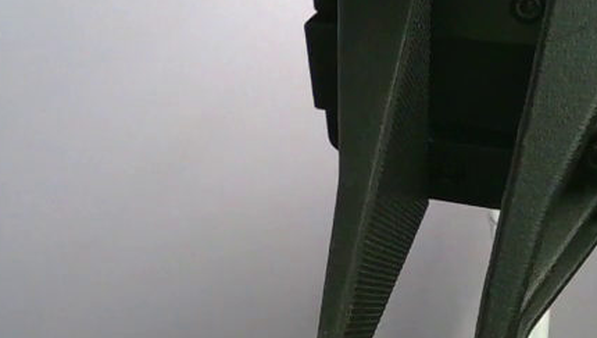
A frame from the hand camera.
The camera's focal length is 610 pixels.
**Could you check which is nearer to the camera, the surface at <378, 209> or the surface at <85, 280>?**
surface at <378, 209>

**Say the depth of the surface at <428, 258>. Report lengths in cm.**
75

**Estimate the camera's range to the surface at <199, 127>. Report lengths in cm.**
78

